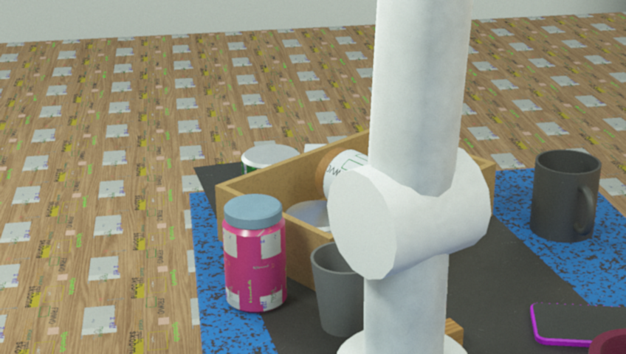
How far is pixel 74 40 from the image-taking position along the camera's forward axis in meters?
5.529

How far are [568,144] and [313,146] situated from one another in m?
2.799

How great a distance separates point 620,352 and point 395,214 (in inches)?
11.98

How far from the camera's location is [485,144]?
3.988m

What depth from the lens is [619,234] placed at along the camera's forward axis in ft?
3.946

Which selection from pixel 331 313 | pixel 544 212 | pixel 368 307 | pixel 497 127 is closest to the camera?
pixel 368 307

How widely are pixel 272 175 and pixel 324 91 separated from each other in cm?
344.5

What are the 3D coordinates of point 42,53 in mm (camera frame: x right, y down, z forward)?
(-1500, -686, 5299)

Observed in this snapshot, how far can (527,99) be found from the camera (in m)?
4.502

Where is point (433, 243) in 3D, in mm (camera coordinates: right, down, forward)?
(101, 55, 801)

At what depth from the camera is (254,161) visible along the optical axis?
134.1 centimetres

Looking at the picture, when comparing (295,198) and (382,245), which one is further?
(295,198)

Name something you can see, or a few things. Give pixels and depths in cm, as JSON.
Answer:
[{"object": "mug", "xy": [565, 195], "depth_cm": 115.9}]

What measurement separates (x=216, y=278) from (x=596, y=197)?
47.5 centimetres

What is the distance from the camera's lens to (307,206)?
120.0 cm

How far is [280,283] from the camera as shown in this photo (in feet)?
3.396

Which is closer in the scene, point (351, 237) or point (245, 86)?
point (351, 237)

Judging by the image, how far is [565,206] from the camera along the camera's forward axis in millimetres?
1165
